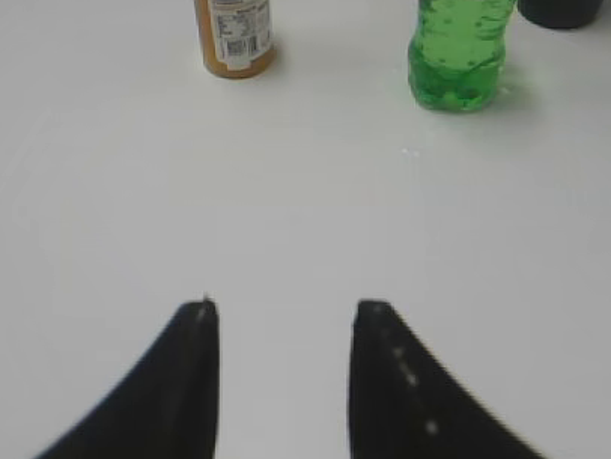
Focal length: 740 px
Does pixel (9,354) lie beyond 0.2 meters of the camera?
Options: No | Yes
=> Yes
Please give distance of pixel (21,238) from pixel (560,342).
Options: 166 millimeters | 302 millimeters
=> 302 millimeters
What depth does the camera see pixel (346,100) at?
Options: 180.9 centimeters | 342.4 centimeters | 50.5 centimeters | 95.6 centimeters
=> 50.5 centimeters
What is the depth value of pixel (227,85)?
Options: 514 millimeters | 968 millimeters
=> 514 millimeters
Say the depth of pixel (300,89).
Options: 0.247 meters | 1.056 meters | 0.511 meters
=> 0.511 meters
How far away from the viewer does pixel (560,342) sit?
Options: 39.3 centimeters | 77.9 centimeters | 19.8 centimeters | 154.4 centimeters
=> 39.3 centimeters
